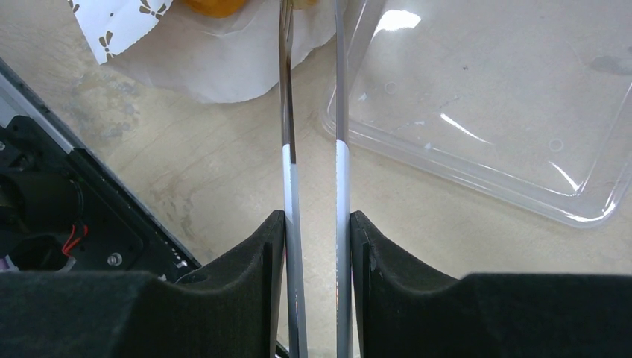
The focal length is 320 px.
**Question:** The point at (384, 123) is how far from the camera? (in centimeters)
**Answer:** Around 28.4 cm.

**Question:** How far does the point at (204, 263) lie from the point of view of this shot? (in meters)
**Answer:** Around 0.321 m.

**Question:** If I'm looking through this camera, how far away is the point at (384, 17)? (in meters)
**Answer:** Around 0.279 m.

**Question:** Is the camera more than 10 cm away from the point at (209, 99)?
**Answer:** Yep.

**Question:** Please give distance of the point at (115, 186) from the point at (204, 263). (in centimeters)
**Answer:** Around 12.4 cm.

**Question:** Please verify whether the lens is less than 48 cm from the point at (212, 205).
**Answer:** Yep.

